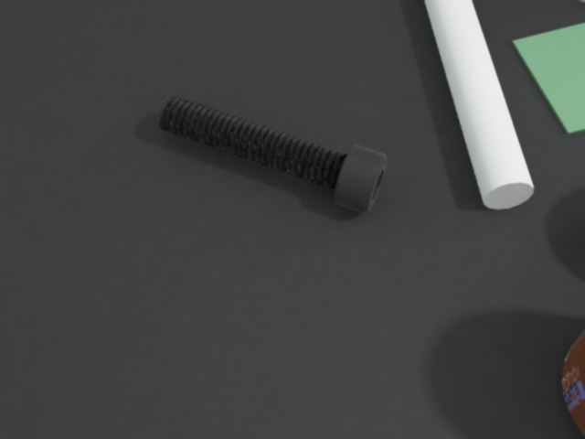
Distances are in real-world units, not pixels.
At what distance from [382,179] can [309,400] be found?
0.391 ft

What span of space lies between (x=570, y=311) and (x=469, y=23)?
166mm

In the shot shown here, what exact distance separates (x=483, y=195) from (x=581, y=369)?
0.334 feet

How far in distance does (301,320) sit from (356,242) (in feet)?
0.164

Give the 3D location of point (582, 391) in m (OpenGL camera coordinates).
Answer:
(0.120, -0.071, -0.333)

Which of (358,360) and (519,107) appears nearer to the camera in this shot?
(358,360)

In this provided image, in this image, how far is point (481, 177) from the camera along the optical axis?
0.400 metres

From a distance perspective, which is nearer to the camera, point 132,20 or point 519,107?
point 519,107

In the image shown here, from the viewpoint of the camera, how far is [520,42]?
18.24 inches

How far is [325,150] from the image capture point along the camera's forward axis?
0.400 m

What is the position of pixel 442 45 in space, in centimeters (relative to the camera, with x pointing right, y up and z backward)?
(8.3, 9.6, -44.3)

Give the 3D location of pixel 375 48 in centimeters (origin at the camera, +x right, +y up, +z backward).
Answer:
(4.8, 9.9, -46.4)

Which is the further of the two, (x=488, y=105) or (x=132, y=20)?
(x=132, y=20)

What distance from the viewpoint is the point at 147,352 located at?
0.370 metres

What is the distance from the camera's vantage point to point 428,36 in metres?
0.469

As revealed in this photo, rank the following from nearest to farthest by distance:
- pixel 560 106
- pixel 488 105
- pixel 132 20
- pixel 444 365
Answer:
pixel 444 365 < pixel 488 105 < pixel 560 106 < pixel 132 20

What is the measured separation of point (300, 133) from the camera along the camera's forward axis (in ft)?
1.422

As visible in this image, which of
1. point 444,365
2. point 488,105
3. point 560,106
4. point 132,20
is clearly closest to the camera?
point 444,365

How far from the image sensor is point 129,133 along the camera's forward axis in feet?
1.422

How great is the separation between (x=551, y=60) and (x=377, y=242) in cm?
15.7

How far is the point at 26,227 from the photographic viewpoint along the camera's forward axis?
40.4 centimetres

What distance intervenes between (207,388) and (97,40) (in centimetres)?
22.2

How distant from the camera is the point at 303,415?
1.166 ft
